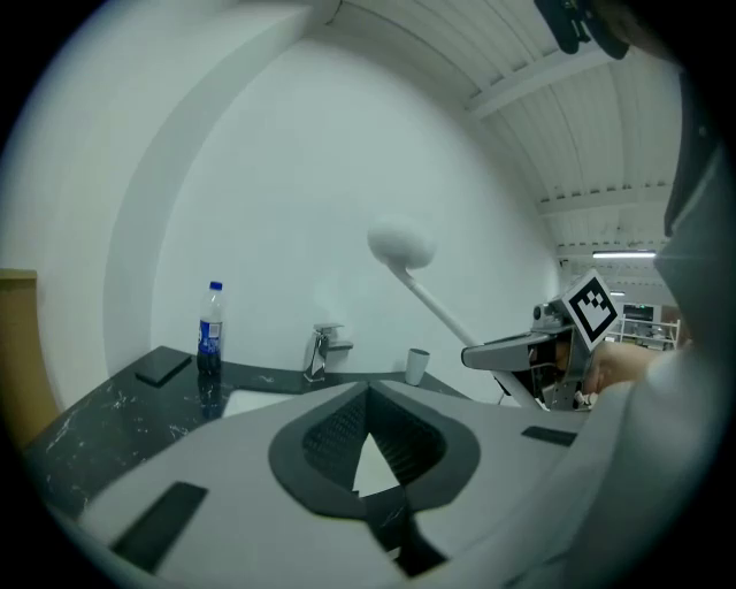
How do the spot at x=442, y=254 and the spot at x=403, y=191 compare, which is closer to the camera? Return JSON.
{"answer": "spot at x=403, y=191"}
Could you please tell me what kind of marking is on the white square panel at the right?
A black-and-white blocky marker pattern
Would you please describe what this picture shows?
A fisheye view shows a gripper in front of a dark countertop with a faucet, a cup and a blue-capped bottle, while a person at the right holds a device gripping a white, round-headed brush.
Compare the faucet near x=324, y=349 with the spot at x=358, y=200: which one is closer to the camera? Return JSON.
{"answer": "faucet near x=324, y=349"}
The spot at x=497, y=219 and the spot at x=359, y=339: which is further from the camera? Return JSON.
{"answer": "spot at x=497, y=219"}
Determine whether the spot at x=455, y=300 is positioned at a distance of less than 50 cm from the camera. Return JSON.
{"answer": false}
